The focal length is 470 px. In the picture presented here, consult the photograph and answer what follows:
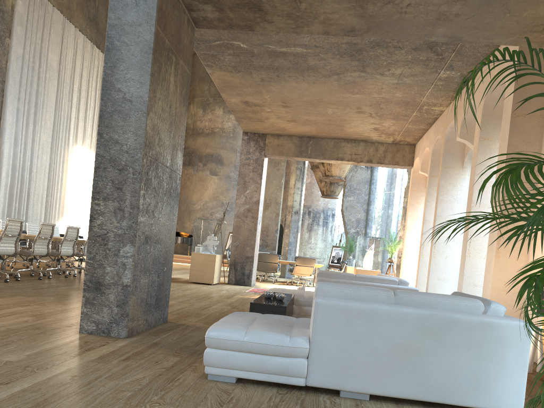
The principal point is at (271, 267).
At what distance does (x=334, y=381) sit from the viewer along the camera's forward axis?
2998 millimetres

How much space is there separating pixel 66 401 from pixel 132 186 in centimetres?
218

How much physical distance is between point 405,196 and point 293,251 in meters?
4.62

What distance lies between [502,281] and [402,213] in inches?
417

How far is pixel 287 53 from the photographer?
6.93m

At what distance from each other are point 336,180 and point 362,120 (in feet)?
21.2

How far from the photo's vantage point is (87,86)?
62.2ft

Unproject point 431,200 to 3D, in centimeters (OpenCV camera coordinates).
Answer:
(324, -136, 948)

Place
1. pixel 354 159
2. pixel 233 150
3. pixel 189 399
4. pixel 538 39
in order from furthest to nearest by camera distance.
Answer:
pixel 233 150
pixel 354 159
pixel 538 39
pixel 189 399

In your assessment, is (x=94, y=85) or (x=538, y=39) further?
(x=94, y=85)

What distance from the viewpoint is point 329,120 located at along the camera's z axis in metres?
10.0

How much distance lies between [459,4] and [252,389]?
3.80m

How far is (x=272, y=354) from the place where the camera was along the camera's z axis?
3027 mm

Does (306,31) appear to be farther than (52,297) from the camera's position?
No

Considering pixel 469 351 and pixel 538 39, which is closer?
pixel 469 351

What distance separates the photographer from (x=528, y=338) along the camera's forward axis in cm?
288

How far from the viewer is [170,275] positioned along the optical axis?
517 centimetres

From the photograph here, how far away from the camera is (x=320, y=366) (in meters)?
3.01

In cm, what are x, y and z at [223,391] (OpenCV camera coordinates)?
(-30, 77, 287)

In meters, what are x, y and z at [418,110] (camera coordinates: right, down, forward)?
(2.77, -2.96, 8.83)

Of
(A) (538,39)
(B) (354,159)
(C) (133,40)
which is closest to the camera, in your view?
(C) (133,40)

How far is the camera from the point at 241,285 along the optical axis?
11.8 metres
